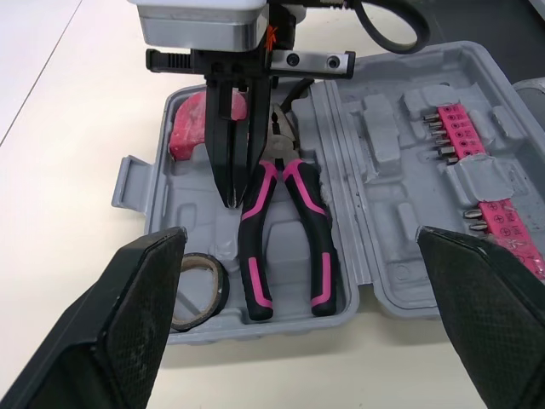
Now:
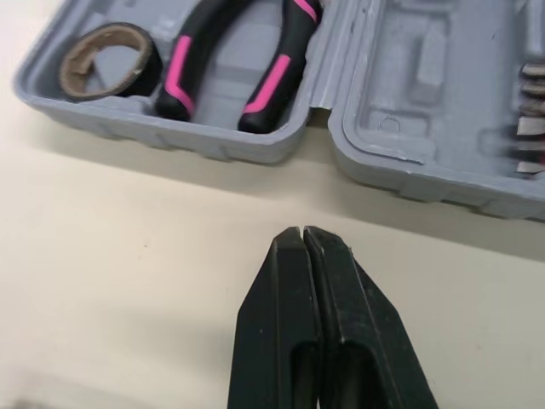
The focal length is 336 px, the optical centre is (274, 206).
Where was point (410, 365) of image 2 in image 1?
on the gripper
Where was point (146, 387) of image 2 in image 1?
out of view
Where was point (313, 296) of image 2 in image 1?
on the gripper
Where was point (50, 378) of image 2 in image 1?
out of view
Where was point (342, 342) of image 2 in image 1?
on the gripper
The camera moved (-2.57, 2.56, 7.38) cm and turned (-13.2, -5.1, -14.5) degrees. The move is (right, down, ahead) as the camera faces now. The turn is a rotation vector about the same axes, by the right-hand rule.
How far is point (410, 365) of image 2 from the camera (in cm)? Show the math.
In image 1: it moves with the camera, so can't triangulate
Depth by eye ≈ 5.5 cm
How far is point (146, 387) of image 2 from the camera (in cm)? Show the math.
In image 1: out of view, so can't triangulate
Depth by eye ≈ 10.8 cm
